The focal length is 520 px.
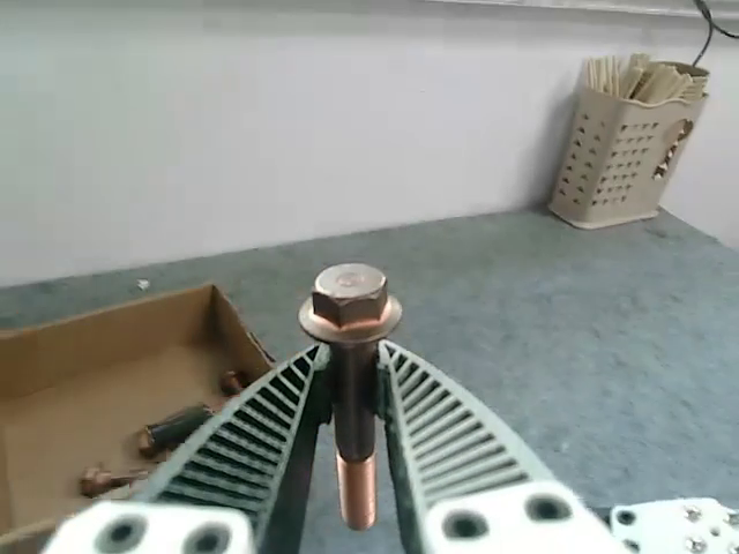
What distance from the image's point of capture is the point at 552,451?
354mm

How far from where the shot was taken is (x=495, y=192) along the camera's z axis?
0.65m

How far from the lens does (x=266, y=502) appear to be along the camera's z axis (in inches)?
3.23

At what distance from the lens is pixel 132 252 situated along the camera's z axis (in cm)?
47.3

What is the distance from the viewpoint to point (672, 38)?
2.160 ft

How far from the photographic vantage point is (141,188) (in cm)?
44.8

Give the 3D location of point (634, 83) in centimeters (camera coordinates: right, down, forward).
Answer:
(32.7, -23.9, 64.2)

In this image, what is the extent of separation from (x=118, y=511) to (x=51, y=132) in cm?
40.7

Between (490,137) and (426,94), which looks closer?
(426,94)

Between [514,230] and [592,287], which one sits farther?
[514,230]

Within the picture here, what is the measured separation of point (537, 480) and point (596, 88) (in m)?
0.64

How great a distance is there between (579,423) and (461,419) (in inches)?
12.72

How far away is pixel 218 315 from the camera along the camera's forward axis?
15.42 inches

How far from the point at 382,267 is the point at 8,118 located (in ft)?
1.09

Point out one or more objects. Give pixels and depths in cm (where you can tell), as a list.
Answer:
- beige plastic basket (617, 161): 63.0 cm
- plain white wall (289, 117): 47.7 cm
- dark cable (711, 25)
- copper bolt (350, 312): 10.6 cm

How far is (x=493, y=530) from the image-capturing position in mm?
71

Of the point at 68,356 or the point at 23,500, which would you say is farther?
the point at 68,356

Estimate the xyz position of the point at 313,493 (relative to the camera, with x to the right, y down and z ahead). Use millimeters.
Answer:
(-33, 127, 309)
